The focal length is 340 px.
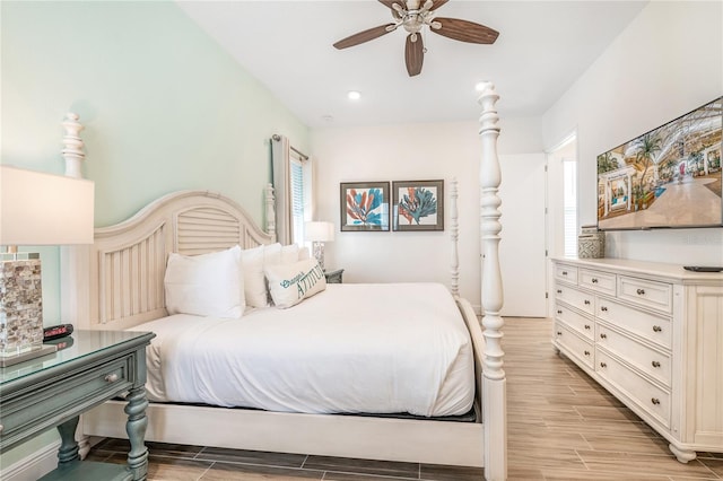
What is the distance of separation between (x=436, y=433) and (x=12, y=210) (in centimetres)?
178

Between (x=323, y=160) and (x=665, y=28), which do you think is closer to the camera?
(x=665, y=28)

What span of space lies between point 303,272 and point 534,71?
9.91 ft

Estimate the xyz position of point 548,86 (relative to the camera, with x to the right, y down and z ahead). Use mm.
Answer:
(2058, -1697, 3711)

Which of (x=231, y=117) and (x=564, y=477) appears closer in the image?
(x=564, y=477)

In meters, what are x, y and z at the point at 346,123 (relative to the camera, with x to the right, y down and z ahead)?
(-0.22, -1.71, 4.93)

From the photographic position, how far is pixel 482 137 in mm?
1487

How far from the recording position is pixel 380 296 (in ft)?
8.60

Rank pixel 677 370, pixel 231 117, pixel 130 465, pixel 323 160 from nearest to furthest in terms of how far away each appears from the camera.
pixel 130 465 < pixel 677 370 < pixel 231 117 < pixel 323 160

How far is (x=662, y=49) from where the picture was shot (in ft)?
7.61

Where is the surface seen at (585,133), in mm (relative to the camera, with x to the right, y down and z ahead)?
(2294, -1092, 3449)

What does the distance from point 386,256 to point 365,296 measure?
2422 mm

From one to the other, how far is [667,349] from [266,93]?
394 centimetres

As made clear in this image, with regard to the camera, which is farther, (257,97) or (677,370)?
(257,97)

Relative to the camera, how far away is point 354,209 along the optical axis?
5055mm

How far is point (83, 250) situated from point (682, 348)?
2995 mm

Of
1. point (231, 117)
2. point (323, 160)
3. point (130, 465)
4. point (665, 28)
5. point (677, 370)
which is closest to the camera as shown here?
point (130, 465)

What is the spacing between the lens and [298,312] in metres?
2.12

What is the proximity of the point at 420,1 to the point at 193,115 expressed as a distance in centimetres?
178

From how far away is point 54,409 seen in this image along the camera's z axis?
1.14m

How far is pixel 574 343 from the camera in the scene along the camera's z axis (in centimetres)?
283

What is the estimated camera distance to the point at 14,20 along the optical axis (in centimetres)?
144

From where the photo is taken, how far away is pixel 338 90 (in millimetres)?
3791
